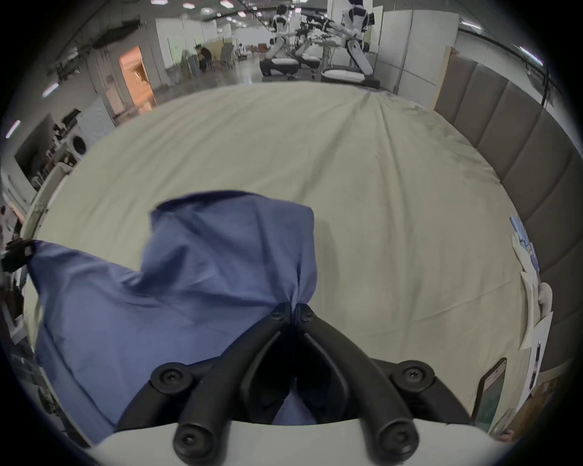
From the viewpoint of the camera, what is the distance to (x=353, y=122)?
273mm

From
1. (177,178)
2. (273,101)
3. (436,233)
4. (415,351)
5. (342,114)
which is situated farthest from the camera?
(273,101)

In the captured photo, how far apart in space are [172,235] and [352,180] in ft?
0.748

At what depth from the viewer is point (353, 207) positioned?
0.167m

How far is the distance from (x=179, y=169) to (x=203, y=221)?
9.6 centimetres

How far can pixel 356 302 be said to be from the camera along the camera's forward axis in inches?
4.78

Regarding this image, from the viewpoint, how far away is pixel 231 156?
8.36 inches

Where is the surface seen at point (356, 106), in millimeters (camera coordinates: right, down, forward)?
(163, -318, 336)

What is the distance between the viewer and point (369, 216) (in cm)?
16.1

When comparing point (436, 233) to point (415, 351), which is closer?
point (415, 351)

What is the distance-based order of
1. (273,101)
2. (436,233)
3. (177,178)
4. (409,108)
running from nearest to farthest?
(436,233)
(177,178)
(273,101)
(409,108)

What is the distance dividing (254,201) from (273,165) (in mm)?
50

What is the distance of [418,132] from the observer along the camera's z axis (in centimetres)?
28.6

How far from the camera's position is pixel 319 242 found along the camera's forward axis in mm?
151

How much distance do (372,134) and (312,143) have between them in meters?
0.125

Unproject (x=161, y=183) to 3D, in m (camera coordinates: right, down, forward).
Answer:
(-0.185, -0.071, 0.193)

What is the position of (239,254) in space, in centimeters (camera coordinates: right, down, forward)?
(-5.7, 2.3, 18.2)

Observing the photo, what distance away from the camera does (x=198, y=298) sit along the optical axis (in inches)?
6.44

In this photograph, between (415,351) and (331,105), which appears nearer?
(415,351)

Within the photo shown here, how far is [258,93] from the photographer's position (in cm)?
38.5

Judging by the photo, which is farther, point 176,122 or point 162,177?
point 176,122

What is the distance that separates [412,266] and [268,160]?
20.0 cm

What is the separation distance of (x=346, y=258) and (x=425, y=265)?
0.278 ft
